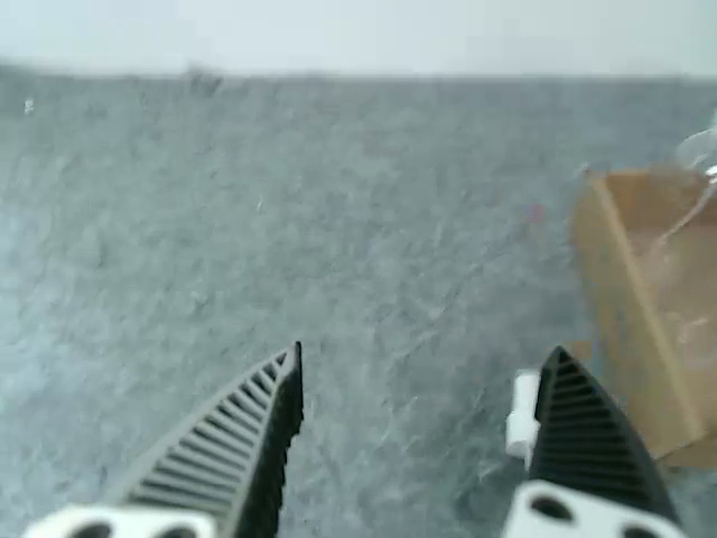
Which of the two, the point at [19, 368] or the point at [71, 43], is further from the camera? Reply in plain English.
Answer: That would be the point at [71, 43].
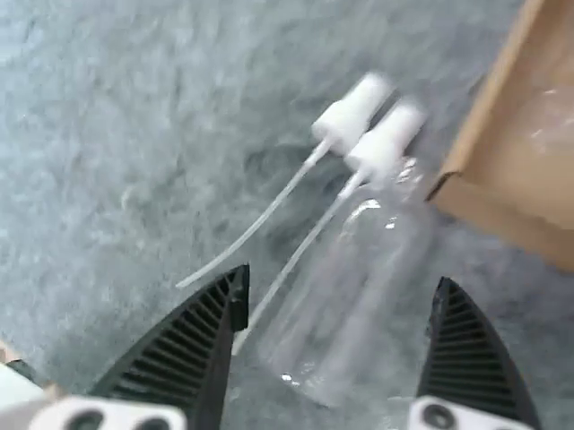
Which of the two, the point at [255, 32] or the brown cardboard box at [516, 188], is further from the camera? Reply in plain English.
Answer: That would be the point at [255, 32].
